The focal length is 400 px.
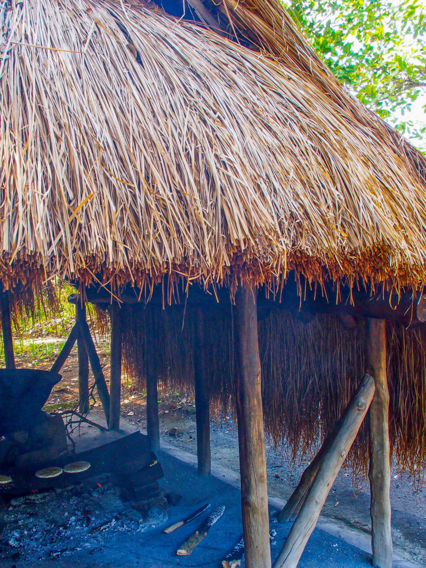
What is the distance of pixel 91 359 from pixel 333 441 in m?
3.00

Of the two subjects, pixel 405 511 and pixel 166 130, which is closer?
pixel 166 130

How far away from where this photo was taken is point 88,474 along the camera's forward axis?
2.86 m

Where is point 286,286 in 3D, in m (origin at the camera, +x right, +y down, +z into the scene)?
(0.48, 0.02, 2.68)

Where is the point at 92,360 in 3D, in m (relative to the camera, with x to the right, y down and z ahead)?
(-1.34, 0.85, 4.44)

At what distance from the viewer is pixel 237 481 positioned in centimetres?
347

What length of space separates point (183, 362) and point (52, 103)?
3004 mm

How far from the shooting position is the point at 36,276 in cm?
136

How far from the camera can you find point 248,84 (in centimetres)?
209

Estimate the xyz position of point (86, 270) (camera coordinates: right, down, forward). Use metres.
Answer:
(-0.43, -0.05, 1.37)

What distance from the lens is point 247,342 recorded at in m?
1.90

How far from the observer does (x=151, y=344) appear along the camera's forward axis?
3994 mm

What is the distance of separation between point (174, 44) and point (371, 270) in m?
1.48

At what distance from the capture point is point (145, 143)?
160cm

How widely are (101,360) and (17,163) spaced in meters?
6.92

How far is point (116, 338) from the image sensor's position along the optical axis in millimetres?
4358

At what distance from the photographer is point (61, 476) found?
278 cm

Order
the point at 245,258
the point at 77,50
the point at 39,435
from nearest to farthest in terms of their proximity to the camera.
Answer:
the point at 245,258 → the point at 77,50 → the point at 39,435

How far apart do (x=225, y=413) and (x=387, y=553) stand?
5.43ft

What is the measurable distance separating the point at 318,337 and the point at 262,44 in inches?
75.3

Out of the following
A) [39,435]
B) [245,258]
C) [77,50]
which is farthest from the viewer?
[39,435]

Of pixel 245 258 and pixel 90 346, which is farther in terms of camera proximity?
pixel 90 346

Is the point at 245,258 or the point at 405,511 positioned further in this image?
the point at 405,511
